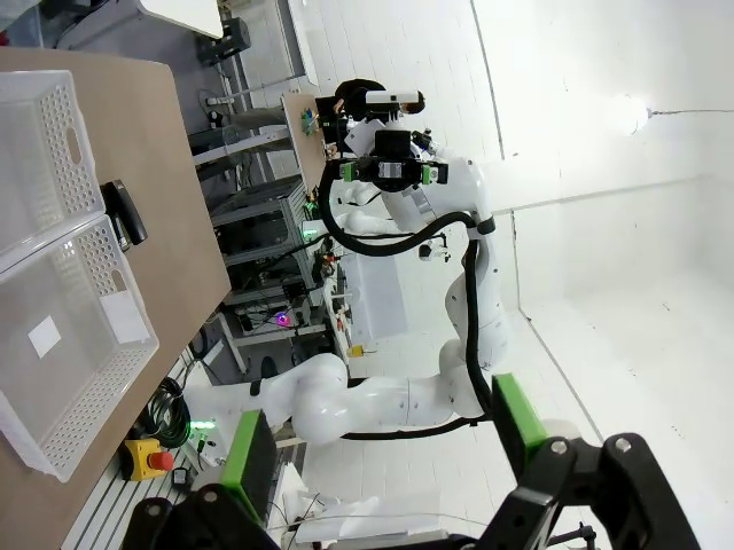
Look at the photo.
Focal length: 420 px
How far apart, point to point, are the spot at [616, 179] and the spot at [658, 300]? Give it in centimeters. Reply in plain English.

The direct distance between the spot at [616, 179] and the spot at [658, 300] works out to 125 centimeters.

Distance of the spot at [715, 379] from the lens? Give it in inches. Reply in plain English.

The distance from the camera to the spot at [715, 379] is 88 inches.

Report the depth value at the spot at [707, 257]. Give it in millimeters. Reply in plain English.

The spot at [707, 257] is at a depth of 3387 millimeters.

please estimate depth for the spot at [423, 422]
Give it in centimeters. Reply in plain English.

The spot at [423, 422] appears at a camera distance of 86 centimeters.

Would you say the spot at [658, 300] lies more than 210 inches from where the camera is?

nope

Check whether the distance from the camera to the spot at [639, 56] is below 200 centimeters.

nope

